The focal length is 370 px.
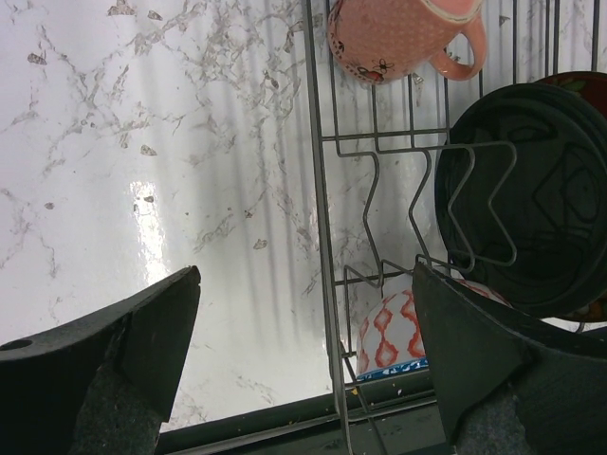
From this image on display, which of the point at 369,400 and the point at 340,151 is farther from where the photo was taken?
the point at 369,400

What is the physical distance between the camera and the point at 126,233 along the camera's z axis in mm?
263

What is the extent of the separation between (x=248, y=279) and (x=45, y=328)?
14.5 centimetres

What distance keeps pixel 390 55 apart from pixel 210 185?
0.15 meters

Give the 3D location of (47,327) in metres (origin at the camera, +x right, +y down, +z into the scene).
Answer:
(-0.184, 0.070, 0.259)

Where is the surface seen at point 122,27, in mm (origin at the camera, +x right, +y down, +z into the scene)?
(-123, -134, 244)

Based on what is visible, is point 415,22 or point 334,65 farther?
point 334,65

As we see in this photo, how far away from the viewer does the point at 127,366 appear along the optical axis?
0.09 meters

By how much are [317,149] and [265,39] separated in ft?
0.28

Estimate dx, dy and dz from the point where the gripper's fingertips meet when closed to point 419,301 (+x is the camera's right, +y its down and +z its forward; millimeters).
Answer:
(43, 9, -10)

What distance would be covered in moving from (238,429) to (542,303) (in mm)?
249

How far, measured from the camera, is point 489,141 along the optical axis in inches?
9.76

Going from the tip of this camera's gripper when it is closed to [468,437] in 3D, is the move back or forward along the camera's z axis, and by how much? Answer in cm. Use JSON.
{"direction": "back", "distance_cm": 5.1}

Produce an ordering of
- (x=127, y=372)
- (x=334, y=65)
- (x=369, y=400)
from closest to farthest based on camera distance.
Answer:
1. (x=127, y=372)
2. (x=334, y=65)
3. (x=369, y=400)

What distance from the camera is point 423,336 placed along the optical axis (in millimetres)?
135

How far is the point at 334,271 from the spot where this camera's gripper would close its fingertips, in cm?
15.7

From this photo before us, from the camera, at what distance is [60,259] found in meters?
0.26

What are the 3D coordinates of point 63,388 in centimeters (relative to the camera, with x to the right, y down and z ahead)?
(-4.5, 2.9, 6.8)

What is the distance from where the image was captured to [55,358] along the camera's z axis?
66 mm

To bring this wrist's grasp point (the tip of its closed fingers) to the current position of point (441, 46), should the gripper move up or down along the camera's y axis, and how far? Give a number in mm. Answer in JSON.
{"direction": "up", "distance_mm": 119}

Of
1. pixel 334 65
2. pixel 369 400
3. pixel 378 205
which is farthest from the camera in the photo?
pixel 369 400

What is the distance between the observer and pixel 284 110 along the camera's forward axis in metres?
0.28

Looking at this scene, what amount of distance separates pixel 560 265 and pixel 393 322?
107 millimetres

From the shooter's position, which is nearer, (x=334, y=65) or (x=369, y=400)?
(x=334, y=65)

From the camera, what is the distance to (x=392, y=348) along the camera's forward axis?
0.21m

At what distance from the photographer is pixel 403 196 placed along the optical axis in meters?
0.31

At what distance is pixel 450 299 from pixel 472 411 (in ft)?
0.10
